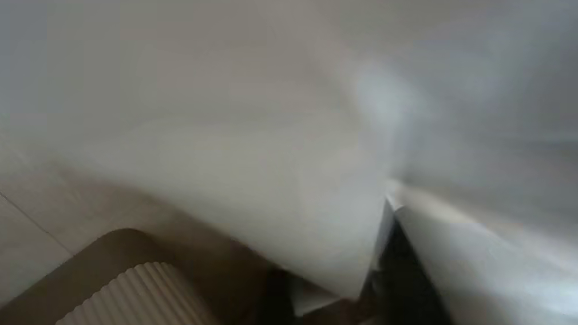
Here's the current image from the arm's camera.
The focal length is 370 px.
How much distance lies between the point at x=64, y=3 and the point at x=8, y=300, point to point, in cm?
Approximately 37.4 cm
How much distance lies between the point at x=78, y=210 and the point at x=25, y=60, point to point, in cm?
Approximately 19.5 cm
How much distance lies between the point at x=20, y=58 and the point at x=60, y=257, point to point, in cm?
Approximately 25.7 cm
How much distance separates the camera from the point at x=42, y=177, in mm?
Approximately 452 mm
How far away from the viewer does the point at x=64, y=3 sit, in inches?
Approximately 13.4 in
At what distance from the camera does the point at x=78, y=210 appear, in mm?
Approximately 491 mm
